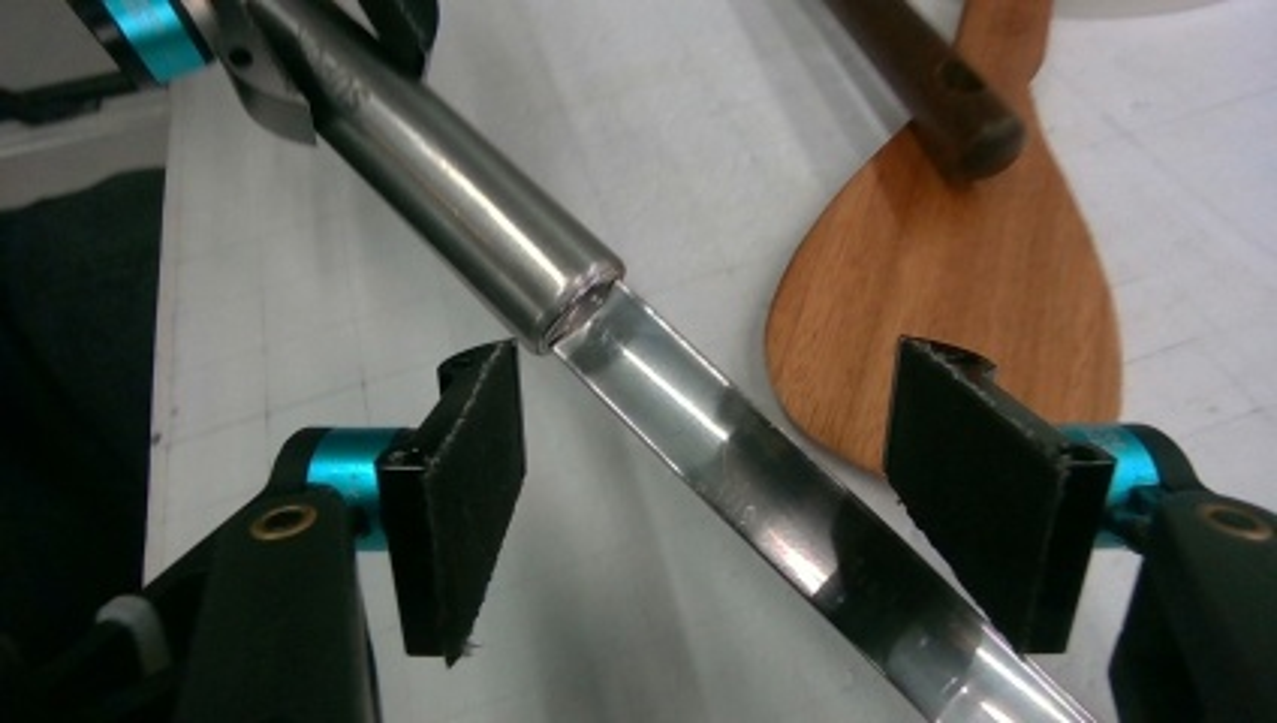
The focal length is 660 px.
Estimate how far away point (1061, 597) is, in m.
0.066
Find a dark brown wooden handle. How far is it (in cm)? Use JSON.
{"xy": [968, 125], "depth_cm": 15.2}
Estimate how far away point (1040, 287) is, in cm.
15.0
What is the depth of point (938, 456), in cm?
8.3
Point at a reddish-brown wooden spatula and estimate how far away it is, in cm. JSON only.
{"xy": [938, 260], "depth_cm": 15.6}
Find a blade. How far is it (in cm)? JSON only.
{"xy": [823, 537], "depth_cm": 8.5}
